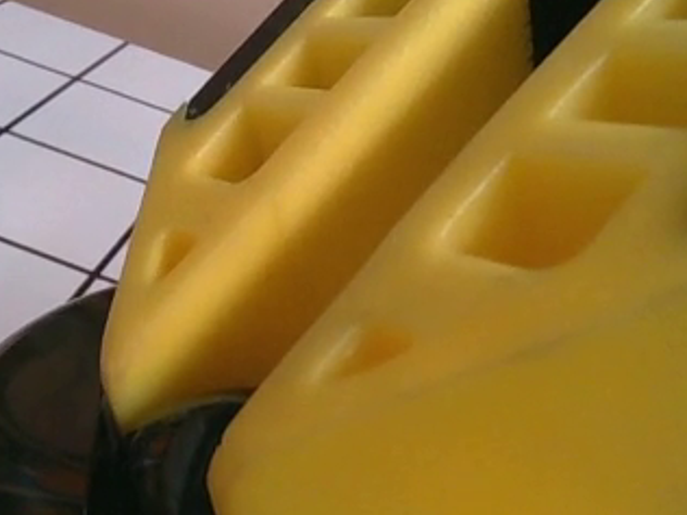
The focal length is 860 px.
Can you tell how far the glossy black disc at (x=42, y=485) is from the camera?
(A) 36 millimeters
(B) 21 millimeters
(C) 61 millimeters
C

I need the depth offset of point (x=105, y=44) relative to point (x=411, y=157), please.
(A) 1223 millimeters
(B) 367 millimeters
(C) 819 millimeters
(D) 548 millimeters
D

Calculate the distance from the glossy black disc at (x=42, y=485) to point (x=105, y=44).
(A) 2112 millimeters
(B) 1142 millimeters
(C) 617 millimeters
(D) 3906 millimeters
C

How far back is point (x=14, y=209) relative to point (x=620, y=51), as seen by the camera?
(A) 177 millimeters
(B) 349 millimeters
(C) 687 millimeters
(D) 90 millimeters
B

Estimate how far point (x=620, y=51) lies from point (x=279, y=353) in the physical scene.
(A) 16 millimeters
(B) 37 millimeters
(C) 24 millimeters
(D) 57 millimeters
B

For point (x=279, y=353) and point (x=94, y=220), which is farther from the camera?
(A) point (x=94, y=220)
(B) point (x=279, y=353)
A

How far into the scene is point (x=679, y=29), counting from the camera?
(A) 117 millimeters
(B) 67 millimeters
B

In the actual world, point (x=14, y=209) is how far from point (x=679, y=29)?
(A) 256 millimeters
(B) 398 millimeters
B

